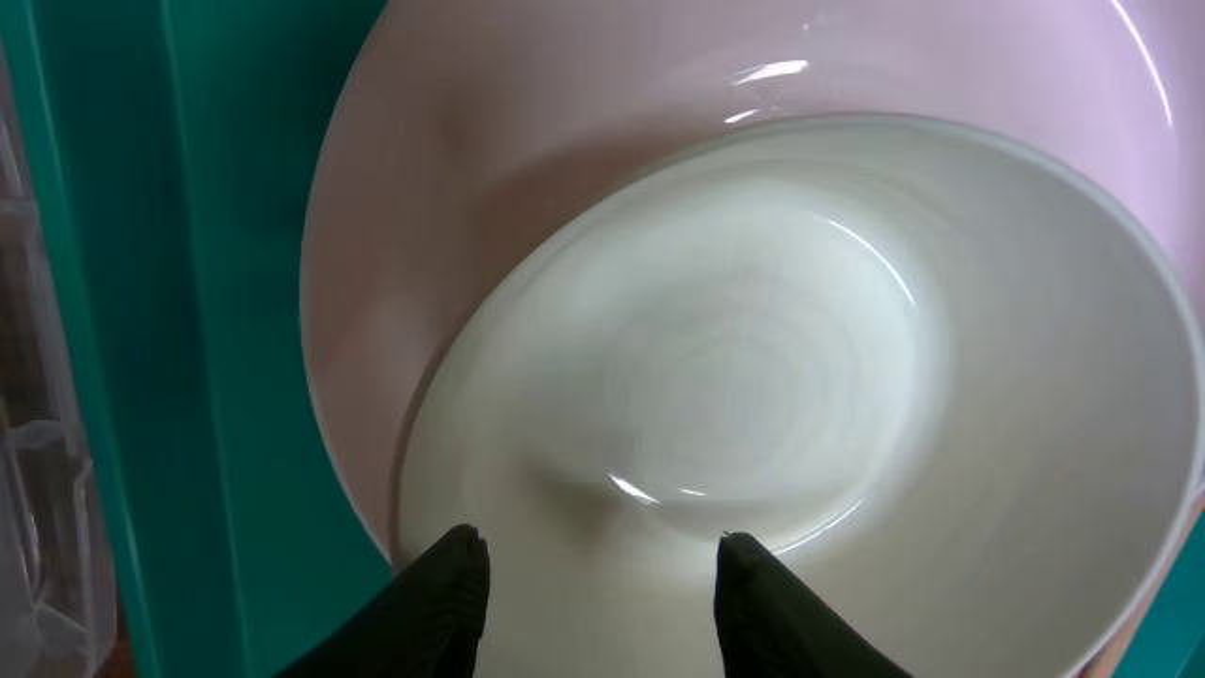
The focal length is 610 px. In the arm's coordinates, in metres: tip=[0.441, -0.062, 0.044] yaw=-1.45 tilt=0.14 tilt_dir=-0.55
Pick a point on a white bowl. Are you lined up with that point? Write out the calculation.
White bowl: pixel (838, 351)
Going straight down, the gripper lands at: (584, 444)
Gap right in the picture ~ 0.053 m
Gap up in the picture ~ 0.020 m
Picture right, in the arm's axes = (cos(yaw), sin(yaw)) = (cos(-1.45), sin(-1.45)) = (0.121, -0.993)
Picture up, in the arm's axes = (-sin(yaw), cos(yaw)) = (0.993, 0.121)
Move = gap right * picture right + gap up * picture up = 0.053 * (0.121, -0.993) + 0.020 * (0.993, 0.121) = (0.026, -0.050) m
Target = tip + move = (0.441, -0.062) + (0.026, -0.050) = (0.467, -0.112) m
Distance to move = sqrt(0.026**2 + (-0.050)**2) = 0.056 m
Lined up (within 0.02 m)? 0.056 >= 0.02, so no
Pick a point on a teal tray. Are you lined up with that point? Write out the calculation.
Teal tray: pixel (177, 91)
Going straight down, the gripper lands at: (584, 444)
Gap right in the picture ~ -0.071 m
Gap up in the picture ~ 0.068 m
Picture right, in the arm's axes = (cos(yaw), sin(yaw)) = (cos(-1.45), sin(-1.45)) = (0.121, -0.993)
Picture up, in the arm's axes = (-sin(yaw), cos(yaw)) = (0.993, 0.121)
Move = gap right * picture right + gap up * picture up = -0.071 * (0.121, -0.993) + 0.068 * (0.993, 0.121) = (0.059, 0.079) m
Target = tip + move = (0.441, -0.062) + (0.059, 0.079) = (0.500, 0.017) m
Distance to move = sqrt(0.059**2 + 0.079**2) = 0.099 m
Lined up (within 0.02 m)? 0.099 >= 0.02, so no
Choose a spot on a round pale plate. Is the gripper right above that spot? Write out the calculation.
Round pale plate: pixel (516, 100)
Going straight down, the gripper lands at: (584, 444)
Gap right in the picture ~ -0.012 m
Gap up in the picture ~ 0.067 m
Picture right, in the arm's axes = (cos(yaw), sin(yaw)) = (cos(-1.45), sin(-1.45)) = (0.121, -0.993)
Picture up, in the arm's axes = (-sin(yaw), cos(yaw)) = (0.993, 0.121)
Move = gap right * picture right + gap up * picture up = -0.012 * (0.121, -0.993) + 0.067 * (0.993, 0.121) = (0.065, 0.020) m
Target = tip + move = (0.441, -0.062) + (0.065, 0.020) = (0.506, -0.042) m
Distance to move = sqrt(0.065**2 + 0.020**2) = 0.068 m
Lined up (within 0.02 m)? 0.068 >= 0.02, so no
